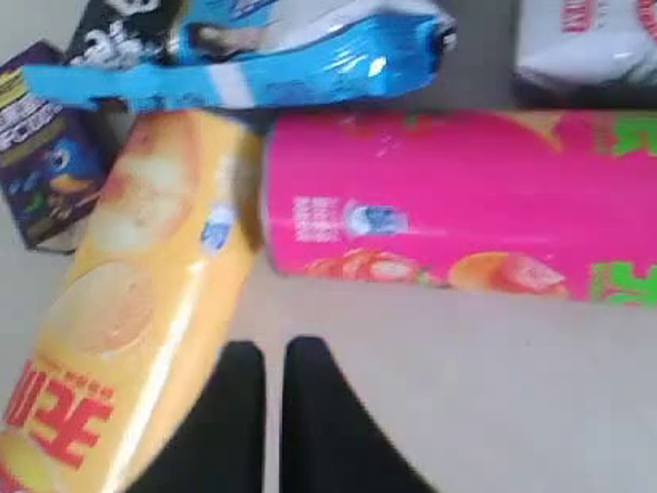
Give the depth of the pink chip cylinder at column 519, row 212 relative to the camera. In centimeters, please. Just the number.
26.5
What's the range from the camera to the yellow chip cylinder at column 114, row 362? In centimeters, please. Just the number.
29.0
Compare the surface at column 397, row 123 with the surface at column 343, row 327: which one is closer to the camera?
surface at column 397, row 123
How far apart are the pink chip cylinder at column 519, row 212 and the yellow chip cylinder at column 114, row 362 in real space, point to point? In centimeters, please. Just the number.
15.4
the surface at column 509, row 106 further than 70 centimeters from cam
nope
